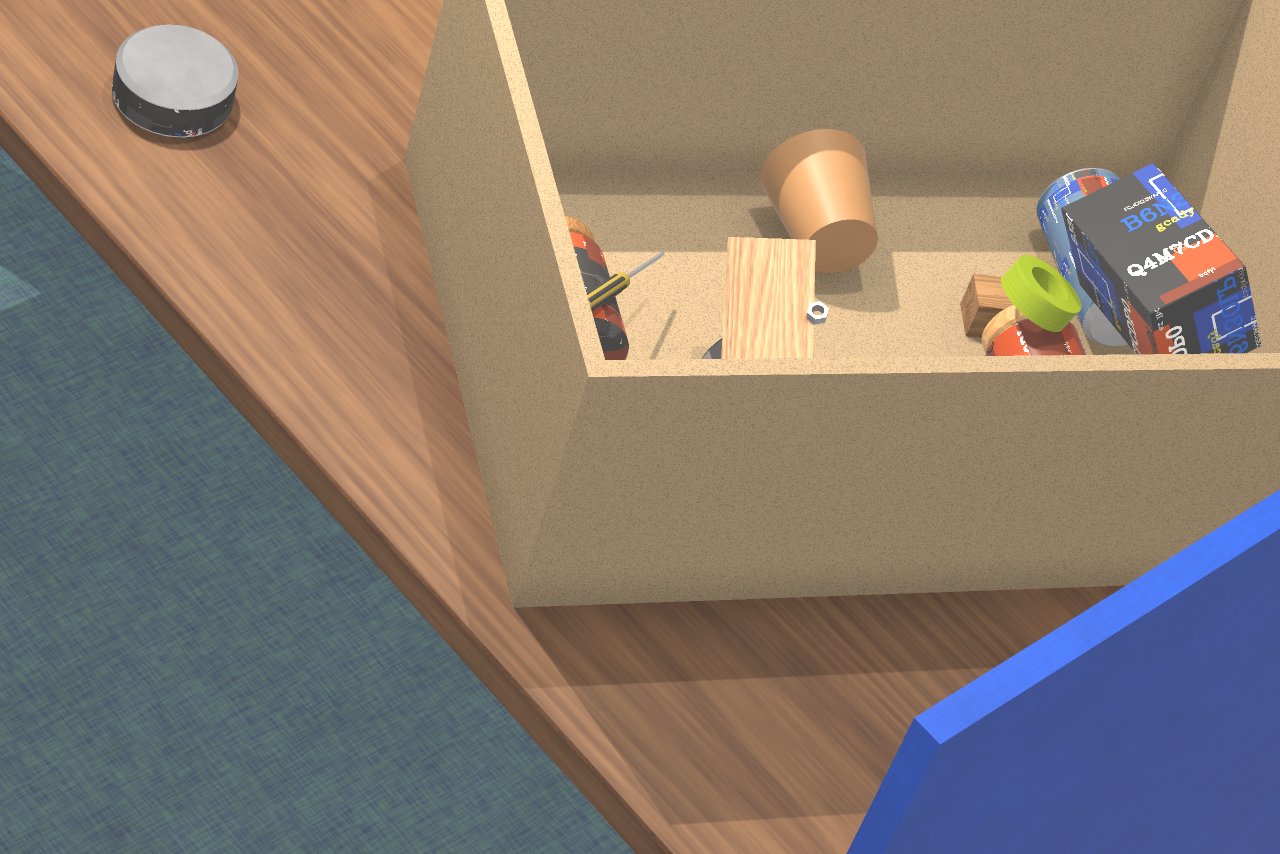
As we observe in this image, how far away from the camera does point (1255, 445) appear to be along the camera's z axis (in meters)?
2.057

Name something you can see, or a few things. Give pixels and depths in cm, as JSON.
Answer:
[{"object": "screwdriver", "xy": [614, 285], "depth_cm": 210.6}, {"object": "cup", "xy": [824, 196], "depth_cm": 223.2}]

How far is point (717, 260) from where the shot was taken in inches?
89.02

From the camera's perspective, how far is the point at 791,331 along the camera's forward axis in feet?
6.798

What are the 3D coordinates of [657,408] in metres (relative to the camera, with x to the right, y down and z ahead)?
(0.010, -0.011, 1.892)

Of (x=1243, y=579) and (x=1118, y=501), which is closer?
(x=1243, y=579)

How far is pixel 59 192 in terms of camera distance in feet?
7.141

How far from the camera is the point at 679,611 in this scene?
204.5 centimetres

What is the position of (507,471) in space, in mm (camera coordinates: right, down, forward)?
(-84, 28, 2022)

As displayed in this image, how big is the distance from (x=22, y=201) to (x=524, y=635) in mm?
1302

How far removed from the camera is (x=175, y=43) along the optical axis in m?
2.232

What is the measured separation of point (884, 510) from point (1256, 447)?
24.8cm

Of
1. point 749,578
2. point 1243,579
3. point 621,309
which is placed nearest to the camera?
point 1243,579

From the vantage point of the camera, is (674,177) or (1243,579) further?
(674,177)

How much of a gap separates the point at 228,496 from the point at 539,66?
0.871 meters

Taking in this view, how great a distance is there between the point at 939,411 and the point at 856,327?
302 mm

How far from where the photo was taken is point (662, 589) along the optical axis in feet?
6.678

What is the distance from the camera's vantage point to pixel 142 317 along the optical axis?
307.3 centimetres
